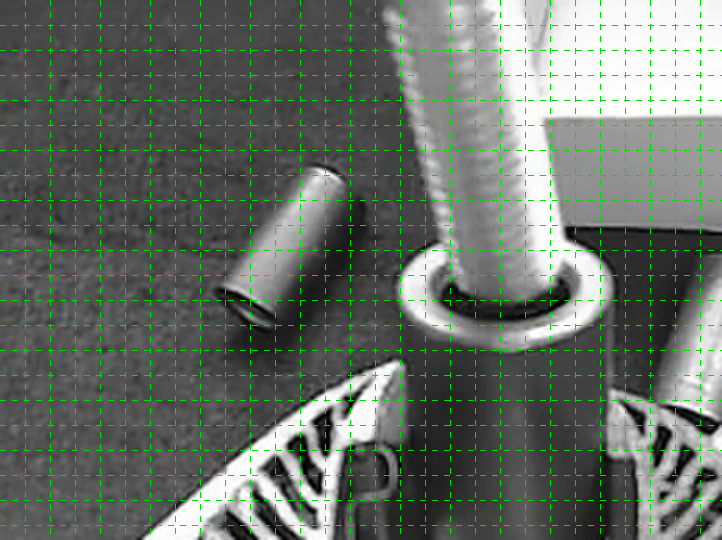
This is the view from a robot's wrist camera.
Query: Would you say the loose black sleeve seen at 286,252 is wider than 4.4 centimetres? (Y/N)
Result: N
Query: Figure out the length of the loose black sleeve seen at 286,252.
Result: ~4.1 centimetres
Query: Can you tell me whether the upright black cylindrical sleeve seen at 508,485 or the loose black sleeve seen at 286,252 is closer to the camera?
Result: The upright black cylindrical sleeve
